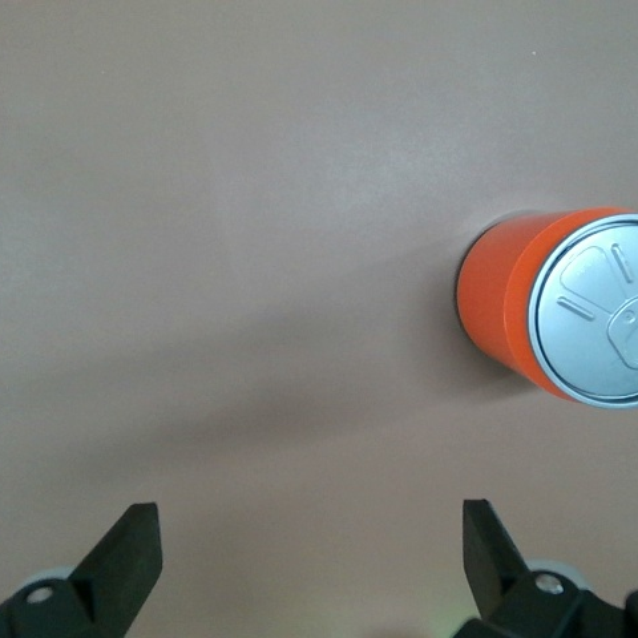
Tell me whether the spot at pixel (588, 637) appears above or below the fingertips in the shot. The spot at pixel (588, 637) appears below the fingertips in the shot.
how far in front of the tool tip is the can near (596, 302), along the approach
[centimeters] The along-axis distance from the fingertips to the can near (596, 302) works out to 27 cm.
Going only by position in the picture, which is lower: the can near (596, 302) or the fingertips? In the picture, the fingertips appear lower than the can near (596, 302).
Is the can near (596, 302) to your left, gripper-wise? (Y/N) N
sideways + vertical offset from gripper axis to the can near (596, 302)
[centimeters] In the tool frame, pointing the fingers straight at the can near (596, 302) calls for a shift of 22 cm right and 4 cm up.
